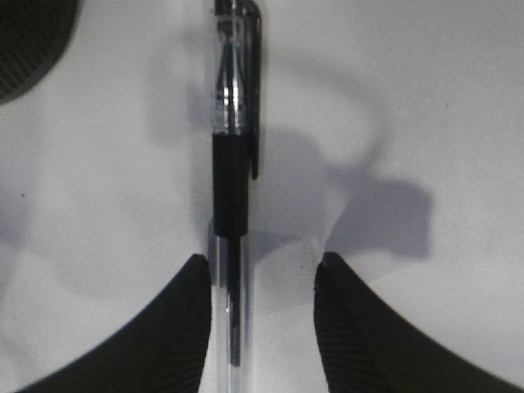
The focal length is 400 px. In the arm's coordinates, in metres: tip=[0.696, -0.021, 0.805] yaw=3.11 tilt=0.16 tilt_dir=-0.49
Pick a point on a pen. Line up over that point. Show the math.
Pen: at (232, 164)
Going straight down, the gripper lands at: (261, 255)
Offset right in the picture ≈ -0.008 m
Offset up in the picture ≈ 0.032 m
Picture right, in the arm's axes = (cos(yaw), sin(yaw)) = (cos(3.11), sin(3.11)) = (-1.000, 0.032)
Picture up, in the arm's axes = (-sin(yaw), cos(yaw)) = (-0.032, -1.000)
Move = offset right × picture right + offset up × picture up = -0.008 × (-1.000, 0.032) + 0.032 × (-0.032, -1.000) = (0.007, -0.032) m
Goal = tip + move = (0.696, -0.021) + (0.007, -0.032) = (0.703, -0.053) m
Length of the move = √(0.007² + (-0.032)²) = 0.033 m
Lined up already (within 0.02 m)? 0.033 ≥ 0.02, so no
